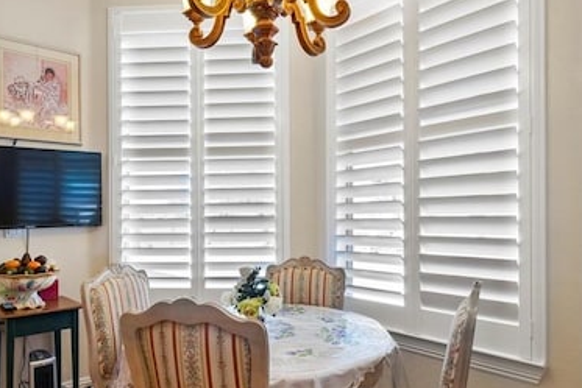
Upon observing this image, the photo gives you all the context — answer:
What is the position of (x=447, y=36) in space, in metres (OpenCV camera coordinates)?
(0.82, -0.83, 2.36)

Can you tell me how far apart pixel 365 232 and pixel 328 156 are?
0.59m

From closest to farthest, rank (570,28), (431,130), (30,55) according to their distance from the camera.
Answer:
1. (570,28)
2. (431,130)
3. (30,55)

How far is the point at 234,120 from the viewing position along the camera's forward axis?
3.14 metres

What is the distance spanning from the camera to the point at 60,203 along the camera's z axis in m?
2.89

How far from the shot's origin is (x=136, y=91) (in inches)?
125

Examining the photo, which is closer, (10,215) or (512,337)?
(512,337)

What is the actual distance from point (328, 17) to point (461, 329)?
1325 millimetres

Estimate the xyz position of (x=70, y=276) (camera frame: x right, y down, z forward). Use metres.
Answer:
(-1.58, 0.60, 3.03)

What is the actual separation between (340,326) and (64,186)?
6.92ft

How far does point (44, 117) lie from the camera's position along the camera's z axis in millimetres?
2953

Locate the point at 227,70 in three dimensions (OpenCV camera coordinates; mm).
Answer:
(-467, -881, 3158)

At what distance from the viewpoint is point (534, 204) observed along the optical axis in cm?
202

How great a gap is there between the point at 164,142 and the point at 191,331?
7.06ft

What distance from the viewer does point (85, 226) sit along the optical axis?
3.07m

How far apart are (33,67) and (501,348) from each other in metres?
3.30

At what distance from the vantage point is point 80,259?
3085 millimetres

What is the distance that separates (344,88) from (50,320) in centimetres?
237

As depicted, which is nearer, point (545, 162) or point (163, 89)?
point (545, 162)

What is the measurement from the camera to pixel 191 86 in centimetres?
317

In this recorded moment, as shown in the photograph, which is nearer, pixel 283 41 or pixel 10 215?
pixel 10 215

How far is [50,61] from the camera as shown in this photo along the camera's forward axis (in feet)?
9.87

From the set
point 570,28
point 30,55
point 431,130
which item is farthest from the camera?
point 30,55
